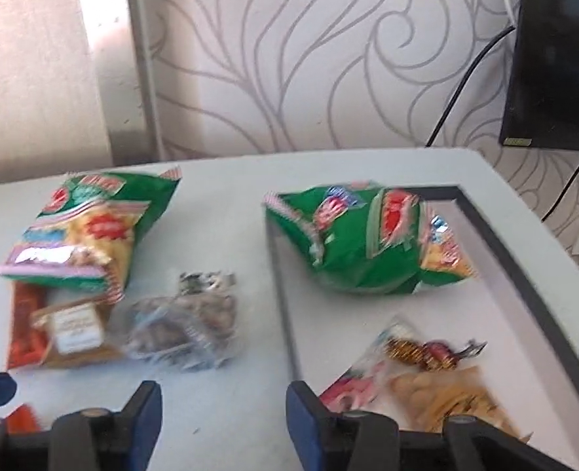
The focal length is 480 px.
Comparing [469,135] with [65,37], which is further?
[469,135]

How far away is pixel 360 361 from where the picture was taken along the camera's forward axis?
0.295 meters

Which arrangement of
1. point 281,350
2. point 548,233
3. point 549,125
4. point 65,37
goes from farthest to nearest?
point 549,125 > point 65,37 > point 548,233 > point 281,350

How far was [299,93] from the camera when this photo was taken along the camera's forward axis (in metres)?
0.617

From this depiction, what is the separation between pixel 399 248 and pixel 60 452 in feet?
0.844

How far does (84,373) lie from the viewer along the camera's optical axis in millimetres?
285

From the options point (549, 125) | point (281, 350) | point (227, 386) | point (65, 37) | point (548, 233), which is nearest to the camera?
point (227, 386)

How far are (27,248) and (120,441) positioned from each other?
0.281m

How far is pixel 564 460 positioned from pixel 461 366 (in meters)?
0.095

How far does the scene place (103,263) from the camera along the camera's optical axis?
0.996 ft

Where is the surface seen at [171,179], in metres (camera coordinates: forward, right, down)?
(0.383, -0.095, -0.046)

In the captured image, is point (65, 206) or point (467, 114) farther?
point (467, 114)

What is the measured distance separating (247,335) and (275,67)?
0.392 metres

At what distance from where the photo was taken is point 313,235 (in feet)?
1.020

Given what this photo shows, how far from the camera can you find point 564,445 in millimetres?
243

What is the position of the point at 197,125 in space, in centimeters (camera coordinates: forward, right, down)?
(62.4, -11.9, -14.7)

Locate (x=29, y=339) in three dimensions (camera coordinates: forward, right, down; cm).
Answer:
(29.2, -17.6, 6.9)

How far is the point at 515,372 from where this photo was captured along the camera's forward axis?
0.959 ft

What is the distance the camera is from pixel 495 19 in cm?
57.8

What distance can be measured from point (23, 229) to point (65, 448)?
0.416m

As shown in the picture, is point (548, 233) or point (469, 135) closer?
point (548, 233)

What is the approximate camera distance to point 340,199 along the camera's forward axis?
12.32 inches

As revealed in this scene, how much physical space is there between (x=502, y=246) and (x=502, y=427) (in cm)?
16.7
